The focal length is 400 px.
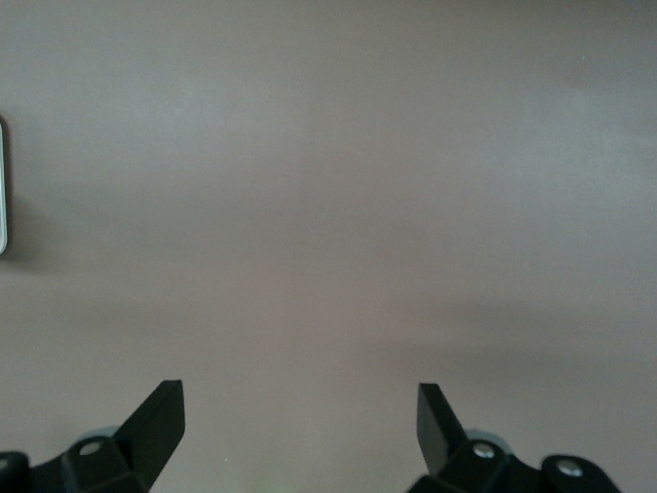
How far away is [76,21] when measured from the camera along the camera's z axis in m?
0.54

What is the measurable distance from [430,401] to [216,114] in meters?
0.52

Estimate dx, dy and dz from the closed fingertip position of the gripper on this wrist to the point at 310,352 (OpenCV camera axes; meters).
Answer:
(-0.020, 0.098, 0.435)

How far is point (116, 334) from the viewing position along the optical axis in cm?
60.3

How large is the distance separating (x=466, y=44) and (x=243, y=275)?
17.43 inches

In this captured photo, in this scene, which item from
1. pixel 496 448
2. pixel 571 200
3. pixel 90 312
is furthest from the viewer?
pixel 90 312

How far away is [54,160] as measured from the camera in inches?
22.24

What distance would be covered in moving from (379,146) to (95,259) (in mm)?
446

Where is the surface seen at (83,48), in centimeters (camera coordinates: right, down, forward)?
(-34.0, -27.4, 54.0)

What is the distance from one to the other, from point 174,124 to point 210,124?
0.05 metres

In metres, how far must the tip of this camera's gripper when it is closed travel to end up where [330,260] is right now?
0.41

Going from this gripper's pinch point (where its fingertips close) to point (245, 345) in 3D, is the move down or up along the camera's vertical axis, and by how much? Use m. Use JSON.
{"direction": "down", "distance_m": 0.088}

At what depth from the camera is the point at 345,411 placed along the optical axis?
2.008ft

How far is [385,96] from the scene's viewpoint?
53.9 cm

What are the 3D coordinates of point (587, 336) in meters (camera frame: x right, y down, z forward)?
(0.380, 0.131, 0.583)

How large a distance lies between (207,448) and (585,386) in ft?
1.95

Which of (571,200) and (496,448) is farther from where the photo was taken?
(571,200)

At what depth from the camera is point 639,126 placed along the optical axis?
0.54m

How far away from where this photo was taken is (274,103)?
545mm

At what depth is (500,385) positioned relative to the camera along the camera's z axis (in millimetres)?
598

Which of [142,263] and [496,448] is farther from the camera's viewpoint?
[142,263]

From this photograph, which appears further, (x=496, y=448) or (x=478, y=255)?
(x=478, y=255)

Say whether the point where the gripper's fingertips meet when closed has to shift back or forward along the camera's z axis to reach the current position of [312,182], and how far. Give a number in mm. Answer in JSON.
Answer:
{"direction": "forward", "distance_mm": 396}

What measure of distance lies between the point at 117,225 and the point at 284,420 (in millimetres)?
388

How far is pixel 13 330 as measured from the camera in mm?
606

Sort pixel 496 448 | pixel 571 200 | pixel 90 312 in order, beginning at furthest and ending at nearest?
pixel 90 312, pixel 571 200, pixel 496 448

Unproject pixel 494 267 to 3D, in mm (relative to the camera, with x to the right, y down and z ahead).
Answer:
(235, 28, 571)
